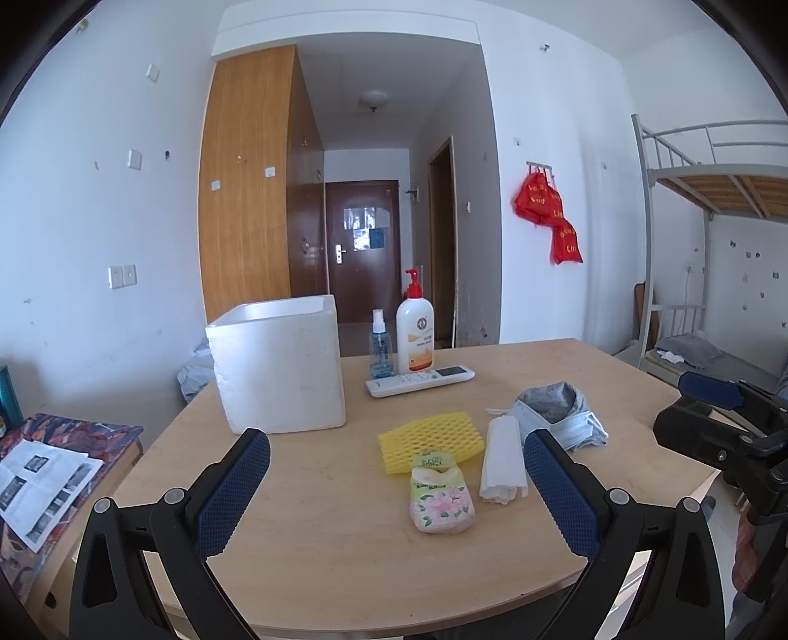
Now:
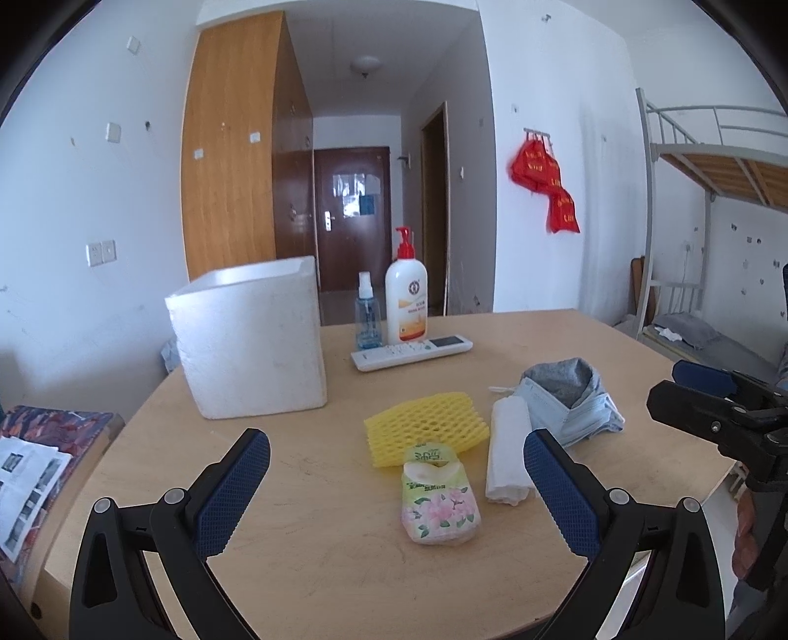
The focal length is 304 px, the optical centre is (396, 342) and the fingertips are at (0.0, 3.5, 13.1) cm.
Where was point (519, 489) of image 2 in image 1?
[509, 489]
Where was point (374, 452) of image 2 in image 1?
[386, 460]
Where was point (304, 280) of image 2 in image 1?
[328, 317]
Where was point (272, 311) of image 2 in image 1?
[300, 343]
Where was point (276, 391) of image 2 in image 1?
[301, 411]
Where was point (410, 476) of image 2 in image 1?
[417, 478]
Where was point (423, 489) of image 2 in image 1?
[427, 488]
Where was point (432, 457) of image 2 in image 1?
[435, 463]
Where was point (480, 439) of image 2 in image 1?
[477, 451]
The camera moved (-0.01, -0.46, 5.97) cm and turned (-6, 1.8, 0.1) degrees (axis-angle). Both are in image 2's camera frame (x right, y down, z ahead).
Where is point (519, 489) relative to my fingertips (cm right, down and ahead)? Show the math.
In image 1: (509, 489)
Lens distortion: significant, but it mostly cancels in the depth
Corrected for the turn = (509, 489) rotated by (6, -1.8, -0.1) degrees = (494, 450)
Parallax in y = 450 - 489 = -39 px
Pixels from centre = 450 - 342 = 108 px
Depth = (focal length * move down - pixels from centre * move ahead) / parallax = (304 * (-0.46) - 108 * 5.97) / (-39) = (-139.84 - 644.76) / (-39) = -784.6 / (-39) = 20.1 cm
Right of the camera ~ 9.6 cm
Down from the camera ~ 11.4 cm
From the fingertips = (right, down, depth) - fingertips = (9.6, 11.4, 20.1) - (0.0, 3.5, 13.1) = (9.6, 7.9, 7.0) cm
Between the fingers? no
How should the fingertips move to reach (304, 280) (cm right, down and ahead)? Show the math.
In image 1: (328, 317)
Lens distortion: too large to triangulate
Estimated depth ~ 29.1 cm
Right of the camera ~ -9.2 cm
Down from the camera ~ -6.3 cm
From the fingertips = (right, down, depth) - fingertips = (-9.2, -6.3, 29.1) - (0.0, 3.5, 13.1) = (-9.2, -9.8, 16.0) cm
Between the fingers? no
